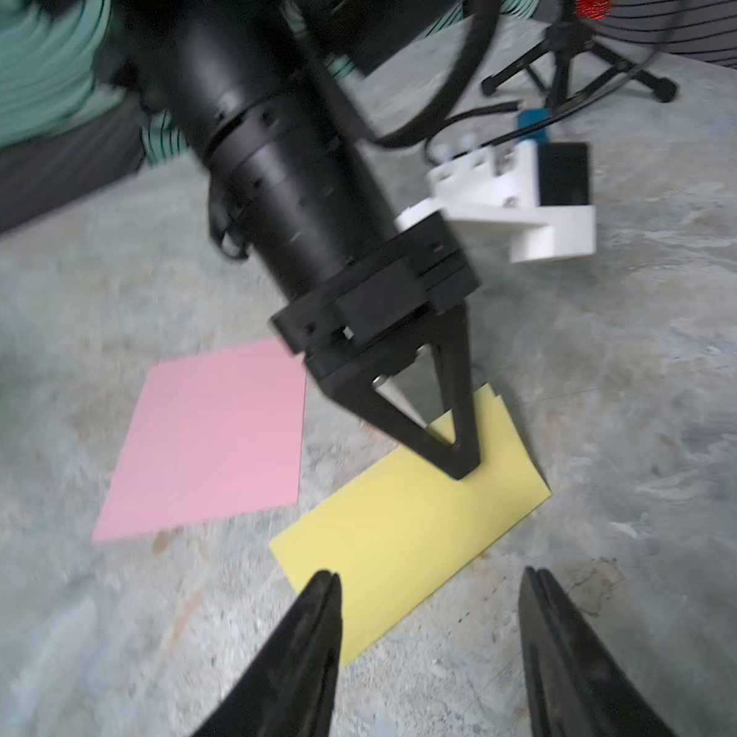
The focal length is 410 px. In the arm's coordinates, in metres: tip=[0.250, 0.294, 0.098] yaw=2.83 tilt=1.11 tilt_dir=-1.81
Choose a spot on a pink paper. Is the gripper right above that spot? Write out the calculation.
Pink paper: pixel (215, 433)
Spot straight below the gripper: (461, 645)
Gap right in the picture ≈ -0.148 m
Gap up in the picture ≈ 0.105 m
Picture right, in the arm's axes = (cos(yaw), sin(yaw)) = (cos(2.83), sin(2.83)) = (-0.952, 0.307)
Picture up, in the arm's axes = (-sin(yaw), cos(yaw)) = (-0.307, -0.952)
Move = gap right × picture right + gap up × picture up = -0.148 × (-0.952, 0.307) + 0.105 × (-0.307, -0.952) = (0.109, -0.145) m
Goal = tip + move = (0.250, 0.294) + (0.109, -0.145) = (0.359, 0.149) m
Distance to move = √(0.109² + (-0.145)²) = 0.181 m
Lined up (within 0.02 m)? 0.181 ≥ 0.02, so no
